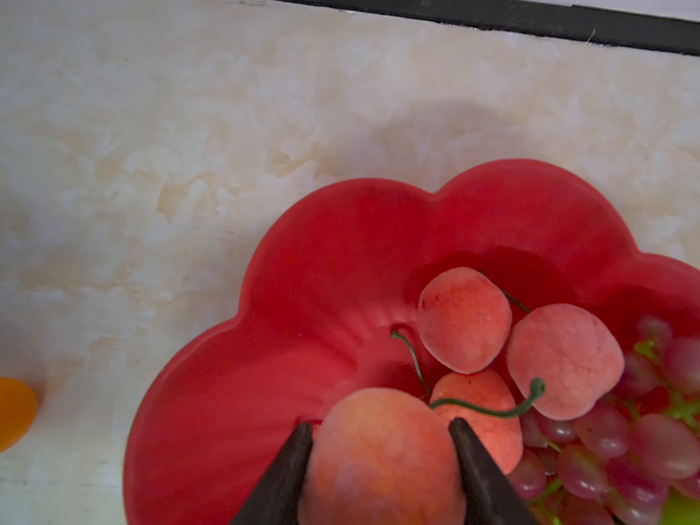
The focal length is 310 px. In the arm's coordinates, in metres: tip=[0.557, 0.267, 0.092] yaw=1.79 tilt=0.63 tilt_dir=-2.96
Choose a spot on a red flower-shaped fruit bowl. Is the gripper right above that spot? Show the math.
Red flower-shaped fruit bowl: at (333, 263)
Going straight down, the gripper lands at: (377, 437)
Gap right in the image ≈ -0.019 m
Gap up in the image ≈ 0.054 m
Image right, in the arm's axes = (cos(yaw), sin(yaw)) = (cos(1.79), sin(1.79)) = (-0.217, 0.976)
Image up, in the arm's axes = (-sin(yaw), cos(yaw)) = (-0.976, -0.217)
Move = gap right × image right + gap up × image up = -0.019 × (-0.217, 0.976) + 0.054 × (-0.976, -0.217) = (-0.049, -0.030) m
Goal = tip + move = (0.557, 0.267) + (-0.049, -0.030) = (0.508, 0.237) m
Distance to move = √((-0.049)² + (-0.030)²) = 0.057 m
Lined up (within 0.02 m)? 0.057 ≥ 0.02, so no
